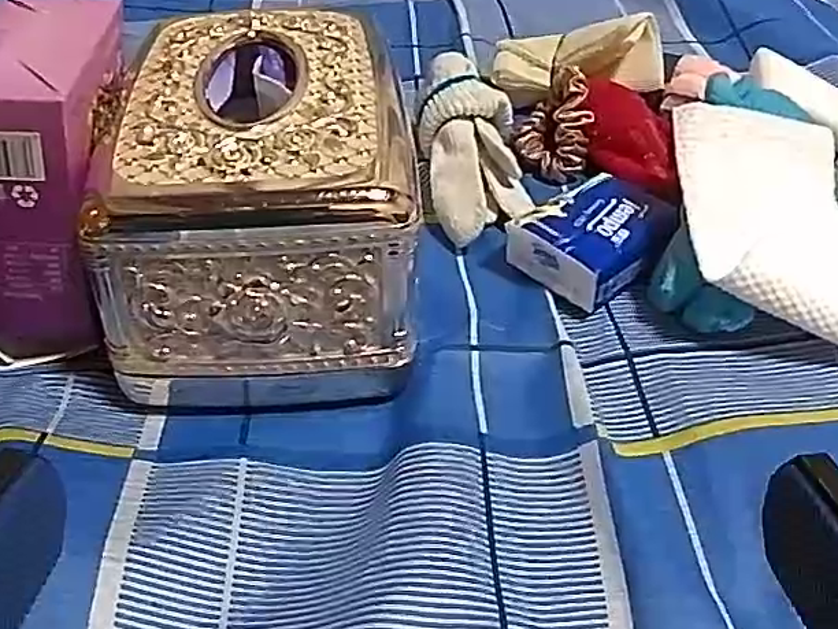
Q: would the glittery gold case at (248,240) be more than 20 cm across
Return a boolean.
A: False
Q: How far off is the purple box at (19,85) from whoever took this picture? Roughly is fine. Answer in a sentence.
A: The purple box at (19,85) is at a depth of 28 cm.
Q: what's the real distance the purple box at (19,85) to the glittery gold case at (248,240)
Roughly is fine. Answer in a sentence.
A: Taking depth into account, the purple box at (19,85) and the glittery gold case at (248,240) are 10 cm apart.
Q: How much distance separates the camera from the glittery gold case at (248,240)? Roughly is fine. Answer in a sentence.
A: The glittery gold case at (248,240) sits 28 cm from the camera.
